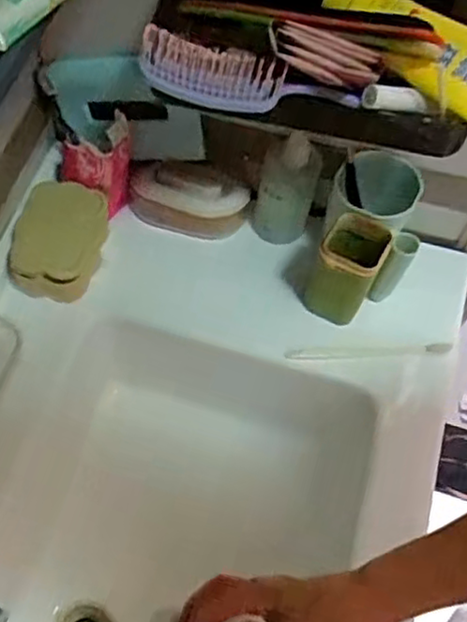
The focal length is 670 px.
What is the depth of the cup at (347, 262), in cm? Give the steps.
Endpoints: (369, 218), (320, 318)
Physical size ≈ 11.5 cm
Apparent size = sqrt((369 - 320)^2 + (318 - 218)^2) = 111 px
Depth = focal length * physical size / apparent size = 670 * 11.5 / 111 = 69.4 cm
